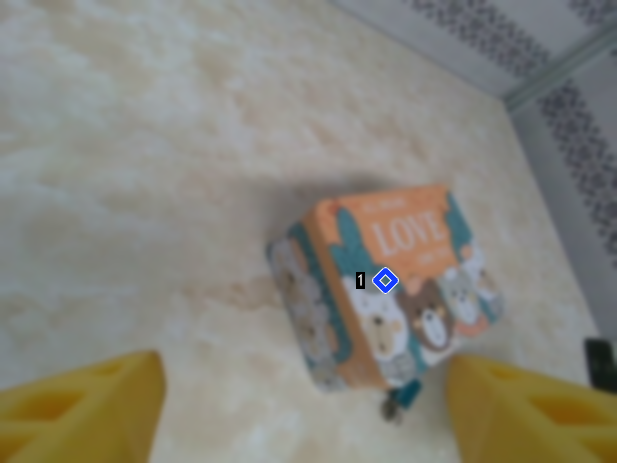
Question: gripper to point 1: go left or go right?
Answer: Right

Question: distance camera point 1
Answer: ~25.8 centimetres

